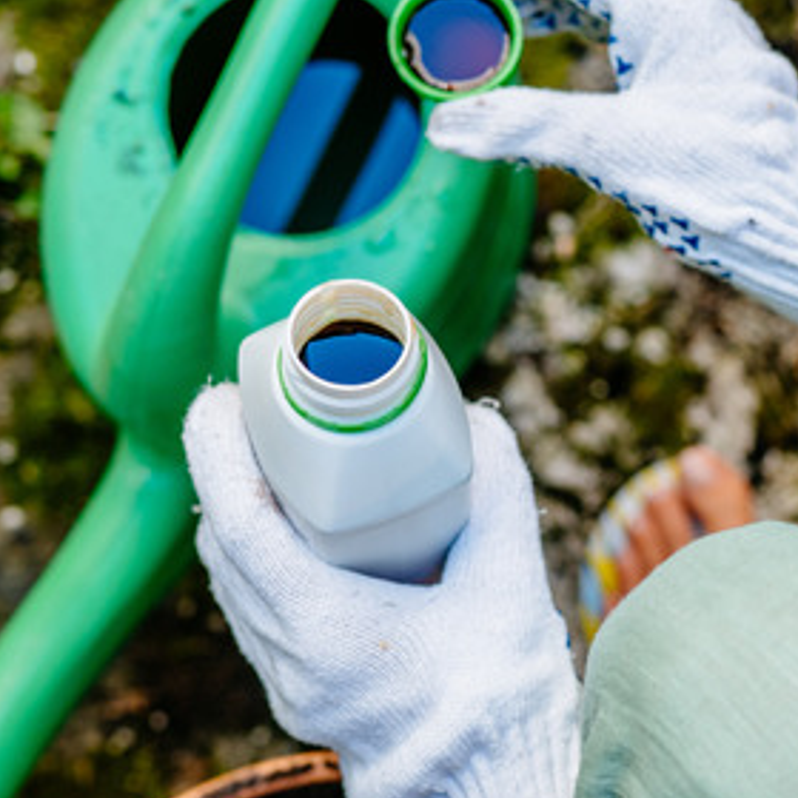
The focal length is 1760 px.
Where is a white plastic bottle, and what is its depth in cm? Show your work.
Position in the image: (360, 431)
Edge pixels: (309, 292), (417, 579)
Apparent size = sqrt((417 - 309)**2 + (579 - 292)**2) = 307 px
Actual size ~ 9.1 cm
Distance from the camera = focal length * actual size / apparent size = 1760 * 9.1 / 307 = 52.2 cm
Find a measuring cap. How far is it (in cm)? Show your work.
Position in the image: (454, 38)
Edge pixels: (386, 47), (522, 29)
Apparent size = sqrt((522 - 386)**2 + (47 - 29)**2) = 137 px
Actual size ~ 4.7 cm
Distance from the camera = focal length * actual size / apparent size = 1760 * 4.7 / 137 = 60.4 cm
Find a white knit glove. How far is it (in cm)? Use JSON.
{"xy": [696, 135], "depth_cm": 58.6}
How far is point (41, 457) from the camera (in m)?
0.808
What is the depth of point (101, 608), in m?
0.635
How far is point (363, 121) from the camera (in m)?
0.687
